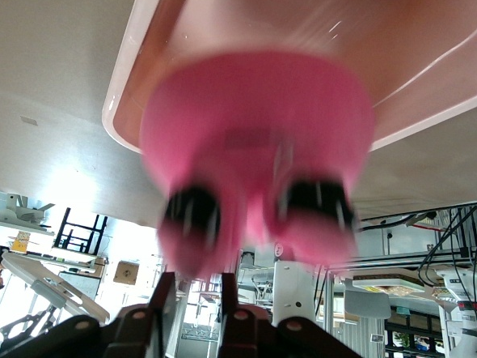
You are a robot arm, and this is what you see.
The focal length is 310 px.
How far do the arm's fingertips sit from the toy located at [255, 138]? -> ~10.3 cm
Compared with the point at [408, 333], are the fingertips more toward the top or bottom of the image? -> top
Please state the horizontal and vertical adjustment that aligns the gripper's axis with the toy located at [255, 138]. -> right by 3.4 cm; up by 8.0 cm
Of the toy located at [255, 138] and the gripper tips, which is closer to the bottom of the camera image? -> the gripper tips
